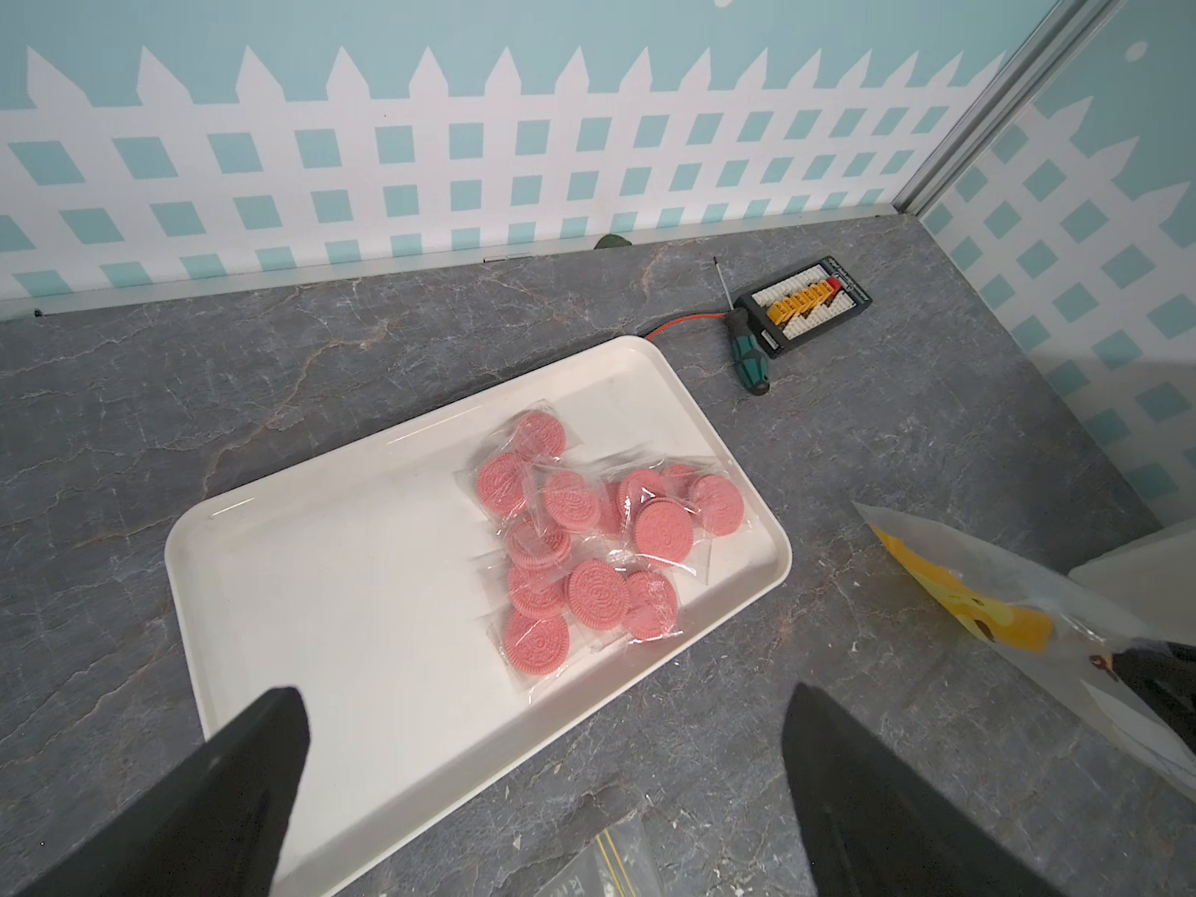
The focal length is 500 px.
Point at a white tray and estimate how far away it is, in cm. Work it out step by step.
Location: (326, 584)
Endpoints: (345, 446), (550, 741)
Size in pixels = sqrt((550 - 345)**2 + (741 - 446)**2) = 359 px
Actual size ~ 23.1 cm
Distance = focal length * actual size / size in pixels = 500 * 23.1 / 359 = 32.2 cm
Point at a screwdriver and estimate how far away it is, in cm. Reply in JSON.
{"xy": [750, 359], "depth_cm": 46.0}
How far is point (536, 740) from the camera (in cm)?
31.1
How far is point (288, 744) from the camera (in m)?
0.093
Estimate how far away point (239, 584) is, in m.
0.327
